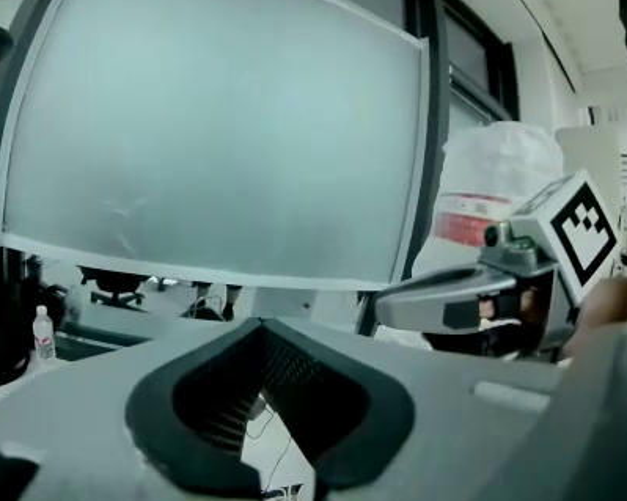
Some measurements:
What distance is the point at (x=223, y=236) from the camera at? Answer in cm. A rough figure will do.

76 centimetres

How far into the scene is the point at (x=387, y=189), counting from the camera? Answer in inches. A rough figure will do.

40 inches

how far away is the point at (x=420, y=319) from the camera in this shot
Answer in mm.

165 millimetres

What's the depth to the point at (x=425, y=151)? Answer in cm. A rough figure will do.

102 centimetres

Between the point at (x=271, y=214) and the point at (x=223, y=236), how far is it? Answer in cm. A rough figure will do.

18 centimetres

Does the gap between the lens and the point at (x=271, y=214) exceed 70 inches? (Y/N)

N

